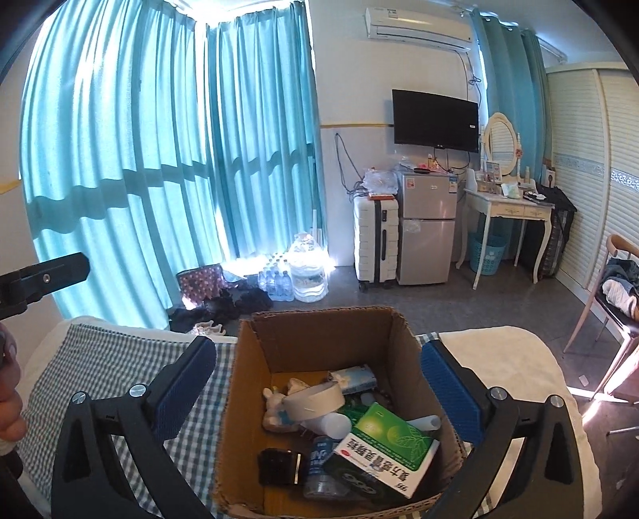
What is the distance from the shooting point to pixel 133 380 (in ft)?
1.270

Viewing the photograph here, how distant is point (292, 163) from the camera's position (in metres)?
1.834

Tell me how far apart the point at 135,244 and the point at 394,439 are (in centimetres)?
137.0

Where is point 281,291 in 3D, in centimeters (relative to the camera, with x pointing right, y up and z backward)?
(-25.4, -15.6, -166.3)

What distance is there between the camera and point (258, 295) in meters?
1.625

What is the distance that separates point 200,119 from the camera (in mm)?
1547

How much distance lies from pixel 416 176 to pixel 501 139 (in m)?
0.974

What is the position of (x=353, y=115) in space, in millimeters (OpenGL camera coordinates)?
(254, 1128, -1564)

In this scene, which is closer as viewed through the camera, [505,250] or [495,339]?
[495,339]

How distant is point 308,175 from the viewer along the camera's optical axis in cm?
185.9

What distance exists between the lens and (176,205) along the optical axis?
1472 mm

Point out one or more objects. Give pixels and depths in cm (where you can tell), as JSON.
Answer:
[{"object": "checked cloth", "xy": [100, 359]}, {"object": "cardboard box", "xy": [320, 331], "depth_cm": 35.8}]

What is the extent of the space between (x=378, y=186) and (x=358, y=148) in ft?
1.387

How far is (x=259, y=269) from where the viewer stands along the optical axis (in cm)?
205.8

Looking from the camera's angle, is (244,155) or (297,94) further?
(244,155)

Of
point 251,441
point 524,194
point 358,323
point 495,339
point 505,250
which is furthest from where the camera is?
point 505,250

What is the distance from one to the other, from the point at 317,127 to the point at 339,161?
31.2 cm

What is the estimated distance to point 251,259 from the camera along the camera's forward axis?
220.1cm
